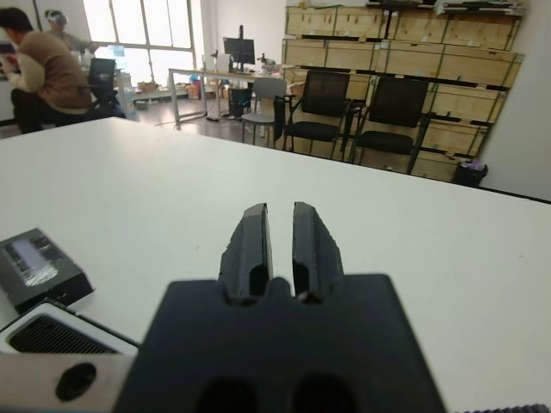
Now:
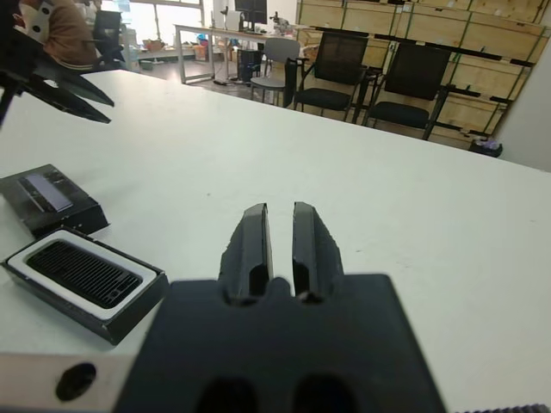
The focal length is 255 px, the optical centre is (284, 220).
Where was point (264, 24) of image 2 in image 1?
[253, 64]
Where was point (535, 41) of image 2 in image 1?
[508, 67]
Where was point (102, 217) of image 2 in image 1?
[87, 284]
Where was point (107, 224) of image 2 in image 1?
[91, 290]
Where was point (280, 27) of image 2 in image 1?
[267, 67]
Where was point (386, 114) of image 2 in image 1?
[372, 142]
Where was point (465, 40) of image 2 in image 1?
[441, 70]
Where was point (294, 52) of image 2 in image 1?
[281, 89]
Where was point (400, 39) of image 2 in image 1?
[380, 73]
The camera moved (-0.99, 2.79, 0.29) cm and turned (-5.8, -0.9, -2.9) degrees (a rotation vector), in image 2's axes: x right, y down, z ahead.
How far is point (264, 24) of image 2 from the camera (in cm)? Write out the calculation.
Match in image 1: (253, 64)
Lens distortion: small
Corrected for the turn = (253, 64) rotated by (5.8, 0.9, 2.9) degrees = (264, 25)
Parallax in y = 25 - 24 = 1 px, too small to triangulate
Depth by eye ≈ 387.9 cm
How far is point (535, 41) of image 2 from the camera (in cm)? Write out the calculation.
Match in image 1: (508, 67)
Lens distortion: too large to triangulate
Depth by eye ≈ 190.0 cm
